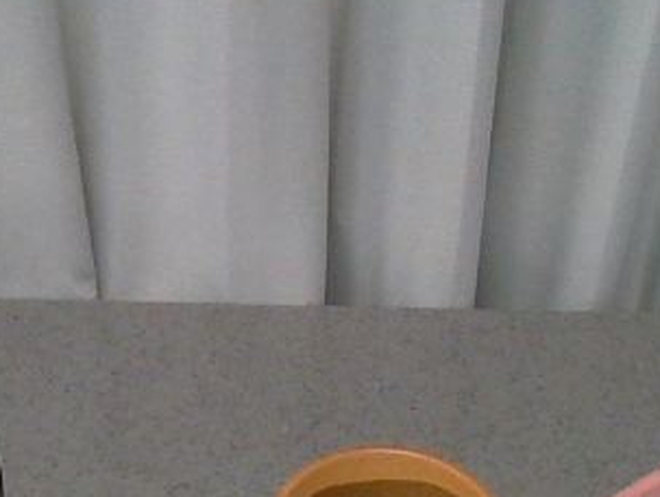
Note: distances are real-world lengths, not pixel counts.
distance from the spot at (x=70, y=153) to the spot at (x=412, y=469) is roughly 36.3 centimetres
Of the two, the spot at (x=458, y=389) and the spot at (x=491, y=249), the one nearest the camera is the spot at (x=458, y=389).
Measured from the camera, the spot at (x=393, y=188) is 62.1 centimetres away.
The camera sees the spot at (x=214, y=38) at a depth of 53.5 centimetres.
The z-distance from the camera to the spot at (x=70, y=153) is 58.2 centimetres.
From the camera, the spot at (x=443, y=338) is more distant than the spot at (x=412, y=469) by 28.6 centimetres.
